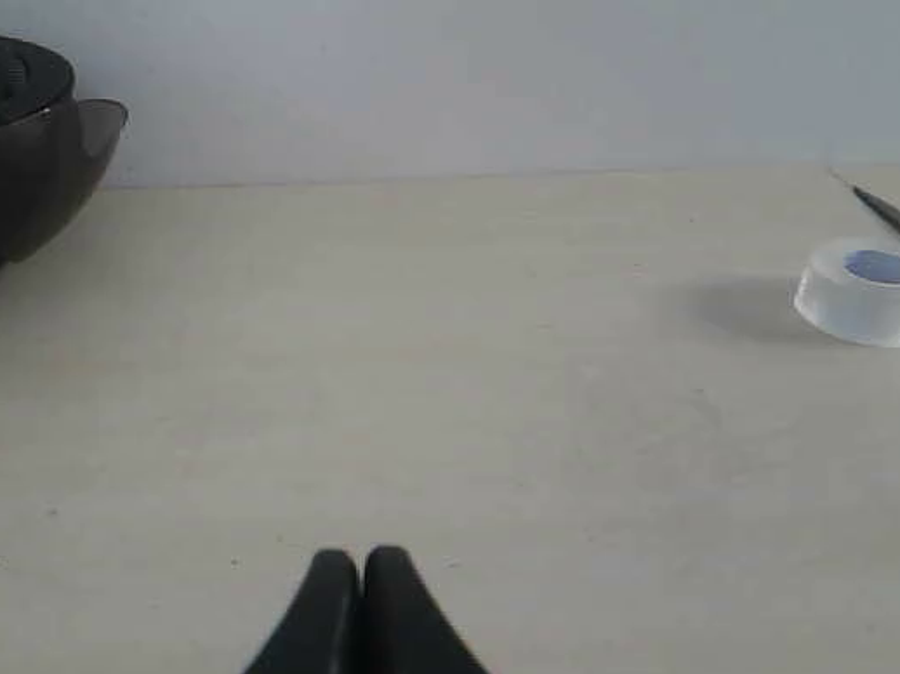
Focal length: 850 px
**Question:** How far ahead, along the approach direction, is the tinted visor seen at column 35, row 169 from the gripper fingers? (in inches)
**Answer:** 15.6 inches

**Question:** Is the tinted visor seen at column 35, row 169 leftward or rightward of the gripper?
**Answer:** left

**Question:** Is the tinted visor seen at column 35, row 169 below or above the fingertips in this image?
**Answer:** above

